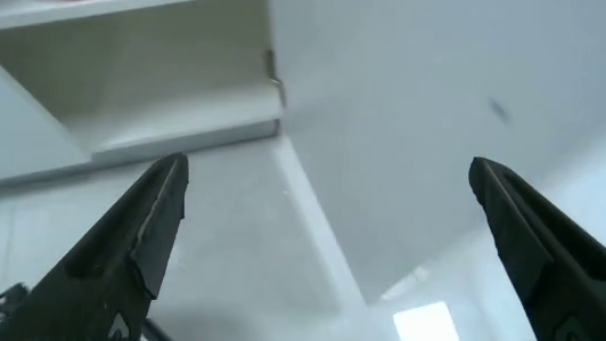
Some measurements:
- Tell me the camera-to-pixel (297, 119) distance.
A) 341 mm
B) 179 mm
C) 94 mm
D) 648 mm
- D)
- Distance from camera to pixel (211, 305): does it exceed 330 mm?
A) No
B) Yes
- B)
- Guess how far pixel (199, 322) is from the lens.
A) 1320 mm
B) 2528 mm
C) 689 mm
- C)
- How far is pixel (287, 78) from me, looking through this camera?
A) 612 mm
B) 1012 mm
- A)
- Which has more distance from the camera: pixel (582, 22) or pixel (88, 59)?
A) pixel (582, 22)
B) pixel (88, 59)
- B)
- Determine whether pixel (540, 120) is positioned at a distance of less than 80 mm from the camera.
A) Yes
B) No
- B)
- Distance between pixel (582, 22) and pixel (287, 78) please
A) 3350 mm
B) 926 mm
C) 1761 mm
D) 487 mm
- D)
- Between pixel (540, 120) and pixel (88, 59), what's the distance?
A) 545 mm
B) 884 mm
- B)
